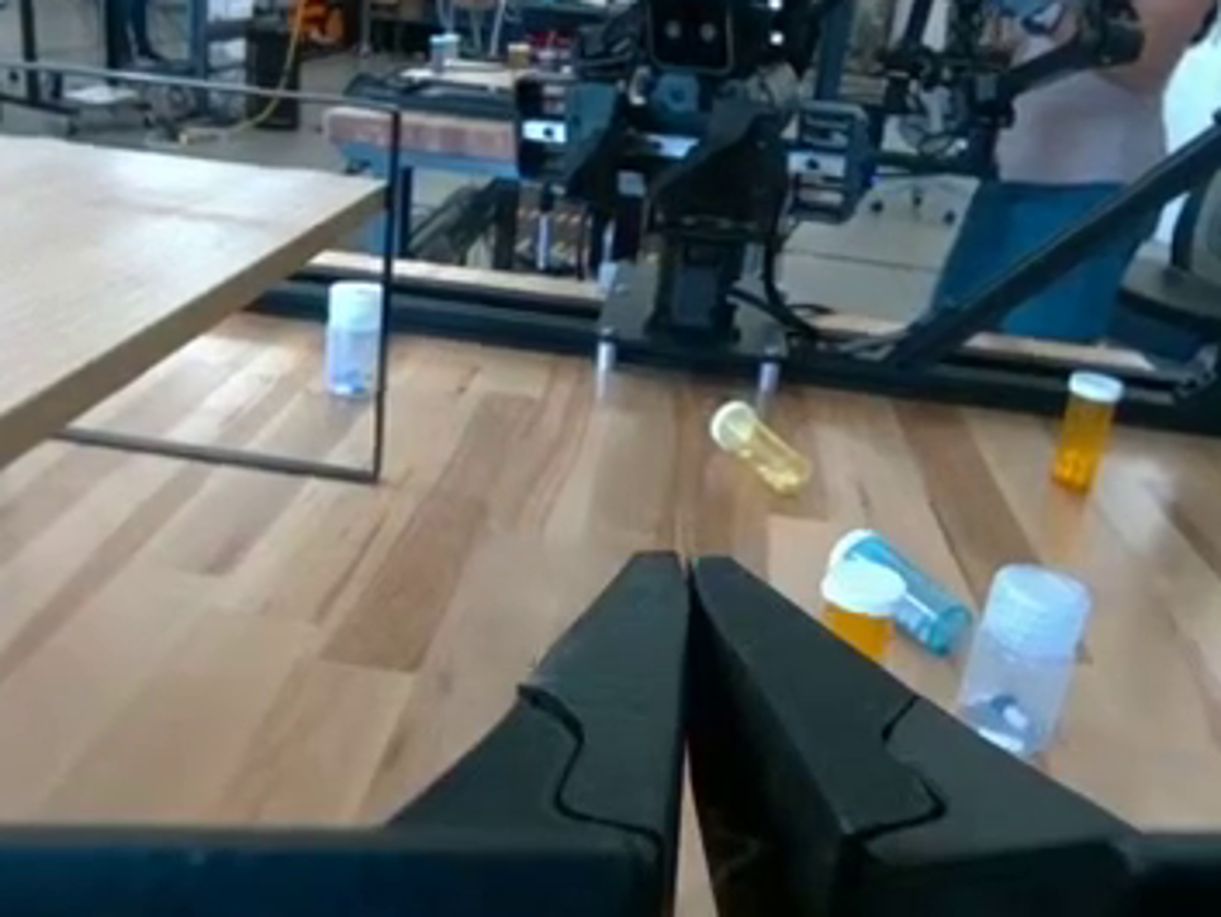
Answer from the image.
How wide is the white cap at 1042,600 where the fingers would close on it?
0.031 m
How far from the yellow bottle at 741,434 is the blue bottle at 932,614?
0.182 m
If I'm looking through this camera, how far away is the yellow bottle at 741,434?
0.615 m
